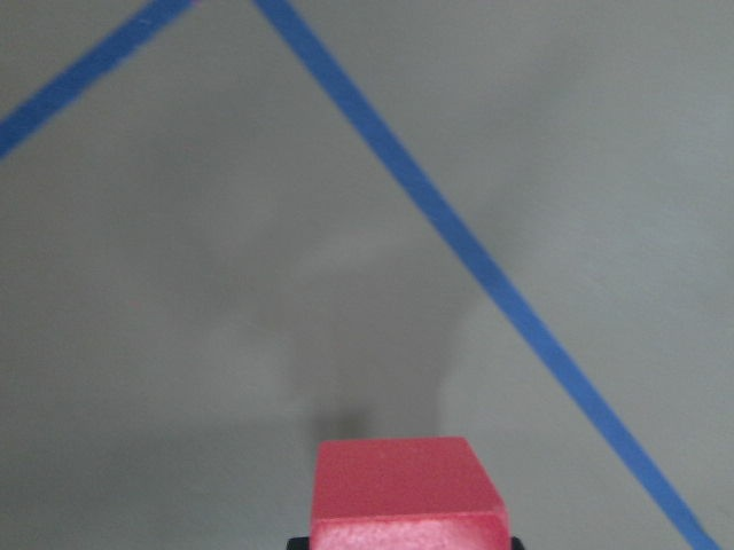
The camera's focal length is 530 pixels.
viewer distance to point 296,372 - 8.4 inches
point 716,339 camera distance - 9.1 inches
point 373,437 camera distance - 8.6 inches
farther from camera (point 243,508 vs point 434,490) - Point 243,508
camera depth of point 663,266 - 8.8 inches
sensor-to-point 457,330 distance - 8.6 inches
